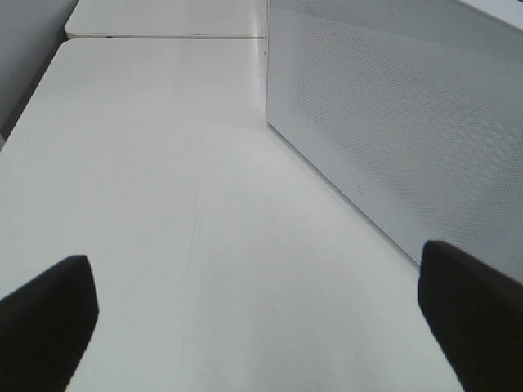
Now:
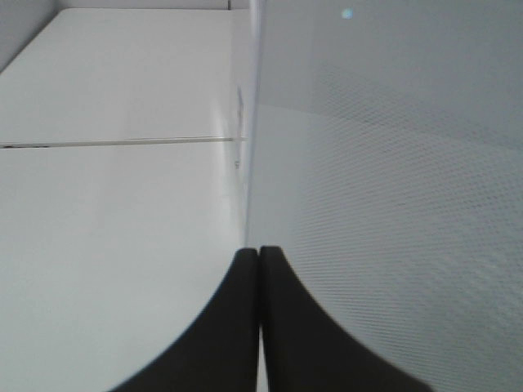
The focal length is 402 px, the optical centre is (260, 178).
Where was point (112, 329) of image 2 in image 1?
[189, 140]
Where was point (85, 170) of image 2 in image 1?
[162, 55]
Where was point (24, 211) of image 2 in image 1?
[128, 78]
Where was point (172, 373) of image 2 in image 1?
on the gripper
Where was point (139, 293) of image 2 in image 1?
[203, 125]
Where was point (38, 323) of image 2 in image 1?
[148, 135]
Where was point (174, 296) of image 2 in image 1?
[223, 128]
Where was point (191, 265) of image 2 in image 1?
[233, 114]
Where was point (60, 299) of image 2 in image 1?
[158, 125]
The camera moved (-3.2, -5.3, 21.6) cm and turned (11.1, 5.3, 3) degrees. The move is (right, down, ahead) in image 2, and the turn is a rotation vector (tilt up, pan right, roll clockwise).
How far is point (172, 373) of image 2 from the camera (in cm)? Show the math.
In image 1: it moves with the camera, so can't triangulate
Depth ~ 6.3 cm
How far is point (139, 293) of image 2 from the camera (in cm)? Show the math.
In image 1: (203, 125)
Lens distortion: small
With the camera's turn undone = (203, 125) rotated by (-11.1, -5.3, -3) degrees = (164, 207)
Parallax in y = 207 - 293 = -86 px
Pixels from centre = 207 - 178 = 29 px
Depth = (focal length * move down - pixels from centre * move ahead) / parallax = (402 * (-5.3) - 29 * 21.6) / (-86) = (-2130.6 - 626.4) / (-86) = -2757 / (-86) = 32.1 cm
